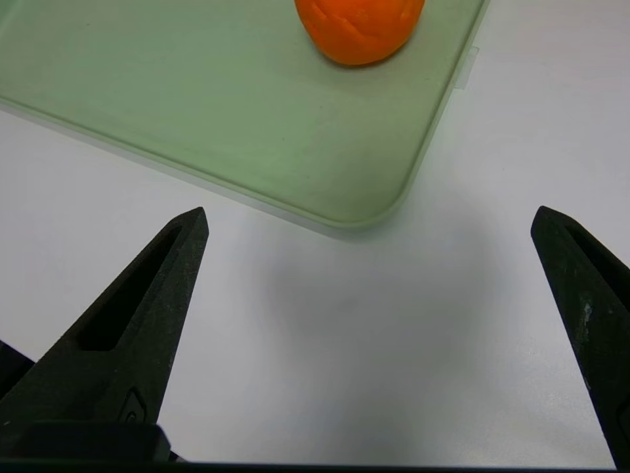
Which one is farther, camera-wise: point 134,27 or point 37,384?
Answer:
Point 134,27 is the farther one.
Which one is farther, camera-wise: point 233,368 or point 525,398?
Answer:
Point 233,368 is the farther one.
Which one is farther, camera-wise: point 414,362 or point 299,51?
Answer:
Point 299,51 is the farther one.
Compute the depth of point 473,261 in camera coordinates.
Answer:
That's 22.0 centimeters.
